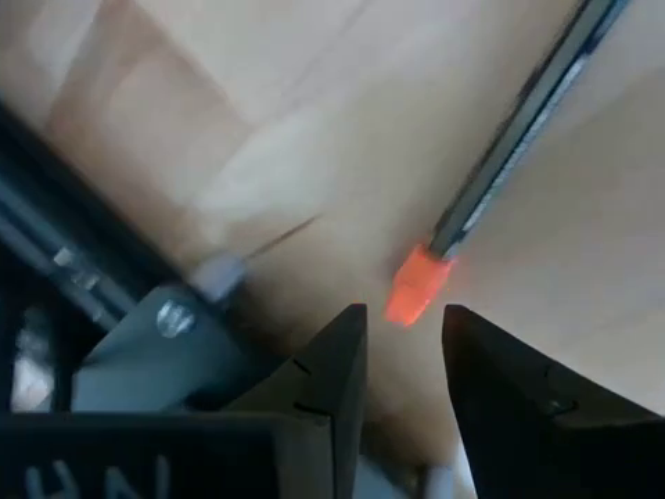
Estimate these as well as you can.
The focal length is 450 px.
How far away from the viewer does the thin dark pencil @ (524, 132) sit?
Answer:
Roughly 94 mm.
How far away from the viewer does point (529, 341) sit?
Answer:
Roughly 119 mm.
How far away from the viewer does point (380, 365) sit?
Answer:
Roughly 143 mm.
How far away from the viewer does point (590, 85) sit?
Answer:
Roughly 86 mm.
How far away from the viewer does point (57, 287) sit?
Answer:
Roughly 149 mm.
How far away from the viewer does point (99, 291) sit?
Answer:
Roughly 141 mm.
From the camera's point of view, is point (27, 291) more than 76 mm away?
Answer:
Yep.
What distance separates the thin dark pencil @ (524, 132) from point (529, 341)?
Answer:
Roughly 58 mm.
